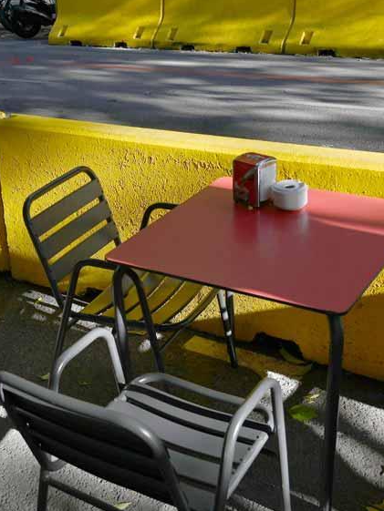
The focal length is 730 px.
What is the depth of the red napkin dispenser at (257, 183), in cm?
316.2
